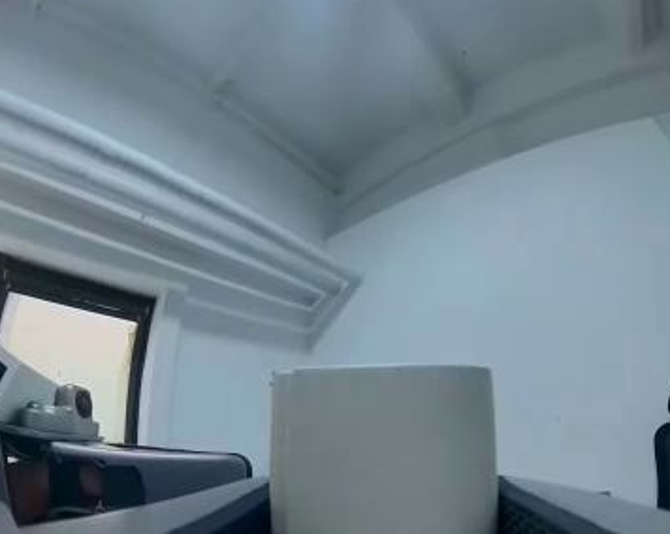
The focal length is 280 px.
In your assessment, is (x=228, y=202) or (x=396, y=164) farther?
(x=396, y=164)

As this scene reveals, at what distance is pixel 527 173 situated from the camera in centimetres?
148.7

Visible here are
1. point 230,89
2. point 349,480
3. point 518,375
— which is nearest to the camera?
point 349,480

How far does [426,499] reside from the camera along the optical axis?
49 millimetres

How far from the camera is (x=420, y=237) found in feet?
6.059

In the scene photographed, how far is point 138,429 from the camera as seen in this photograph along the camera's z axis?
4.411 feet

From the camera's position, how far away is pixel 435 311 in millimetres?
1545

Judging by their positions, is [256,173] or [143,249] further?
[256,173]

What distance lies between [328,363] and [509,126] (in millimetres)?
2273

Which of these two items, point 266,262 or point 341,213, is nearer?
point 266,262

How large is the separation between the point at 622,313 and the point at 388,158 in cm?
228.3

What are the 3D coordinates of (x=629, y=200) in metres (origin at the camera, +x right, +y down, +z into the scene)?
(1.433, -0.441, 1.016)

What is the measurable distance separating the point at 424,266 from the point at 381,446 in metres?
1.762

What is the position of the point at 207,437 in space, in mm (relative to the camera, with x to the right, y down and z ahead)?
(-775, 935, 1419)

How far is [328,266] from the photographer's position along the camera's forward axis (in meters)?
1.899

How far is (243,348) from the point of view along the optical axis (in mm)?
1847

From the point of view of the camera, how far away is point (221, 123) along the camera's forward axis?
2268 mm

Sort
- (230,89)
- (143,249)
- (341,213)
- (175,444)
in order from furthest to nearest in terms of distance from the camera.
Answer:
(341,213), (230,89), (143,249), (175,444)

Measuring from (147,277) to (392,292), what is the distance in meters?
1.485

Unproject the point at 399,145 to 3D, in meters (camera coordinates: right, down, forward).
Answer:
(0.576, -1.163, 2.653)

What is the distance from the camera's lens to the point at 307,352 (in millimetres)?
2193

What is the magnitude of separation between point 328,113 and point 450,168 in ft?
3.881

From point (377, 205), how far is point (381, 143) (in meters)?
0.717
